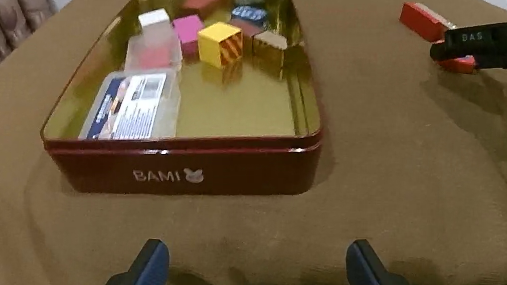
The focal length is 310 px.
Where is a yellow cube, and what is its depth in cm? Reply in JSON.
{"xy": [220, 44], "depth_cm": 25.5}
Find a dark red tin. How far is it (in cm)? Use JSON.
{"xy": [184, 165], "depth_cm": 16.5}
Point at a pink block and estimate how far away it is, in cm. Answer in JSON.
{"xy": [186, 34], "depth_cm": 28.2}
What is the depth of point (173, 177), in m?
0.175
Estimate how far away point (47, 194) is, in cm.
19.7
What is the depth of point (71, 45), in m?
0.334
